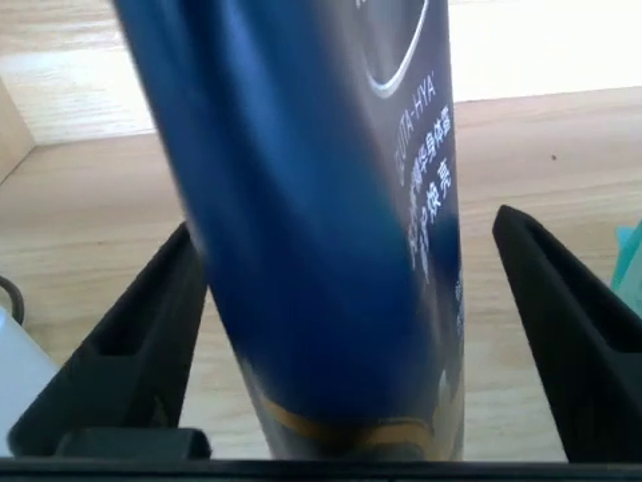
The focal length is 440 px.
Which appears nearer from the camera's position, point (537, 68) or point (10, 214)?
point (10, 214)

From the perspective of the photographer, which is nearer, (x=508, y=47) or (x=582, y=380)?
(x=582, y=380)

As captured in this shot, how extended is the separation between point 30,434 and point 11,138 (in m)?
0.384

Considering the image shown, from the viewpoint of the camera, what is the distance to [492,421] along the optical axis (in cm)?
17.4

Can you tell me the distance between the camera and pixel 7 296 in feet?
0.808

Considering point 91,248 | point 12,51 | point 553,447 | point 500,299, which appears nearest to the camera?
point 553,447

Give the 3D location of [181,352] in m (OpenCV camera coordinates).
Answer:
(-0.029, 0.023, 0.092)

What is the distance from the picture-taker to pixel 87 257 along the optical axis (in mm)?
268

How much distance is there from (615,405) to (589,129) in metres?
0.337

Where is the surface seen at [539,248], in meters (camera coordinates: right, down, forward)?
(0.052, 0.002, 0.103)

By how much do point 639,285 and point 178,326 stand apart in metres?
0.179

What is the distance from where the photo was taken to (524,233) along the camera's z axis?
0.352 ft

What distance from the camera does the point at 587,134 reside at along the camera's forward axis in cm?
33.6

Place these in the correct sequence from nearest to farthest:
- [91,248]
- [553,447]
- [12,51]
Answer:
[553,447]
[91,248]
[12,51]

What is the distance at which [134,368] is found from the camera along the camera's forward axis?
2.90 inches

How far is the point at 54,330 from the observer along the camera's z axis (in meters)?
0.227

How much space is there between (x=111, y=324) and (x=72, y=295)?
0.189 metres

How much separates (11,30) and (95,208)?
6.13 inches

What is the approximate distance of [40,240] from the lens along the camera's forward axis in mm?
285

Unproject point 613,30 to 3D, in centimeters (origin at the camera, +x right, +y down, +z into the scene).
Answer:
(24.4, -17.6, 35.9)

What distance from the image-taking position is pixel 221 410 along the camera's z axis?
0.184 m

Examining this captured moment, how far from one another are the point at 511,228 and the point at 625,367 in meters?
0.047

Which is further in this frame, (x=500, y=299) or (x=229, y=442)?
(x=500, y=299)
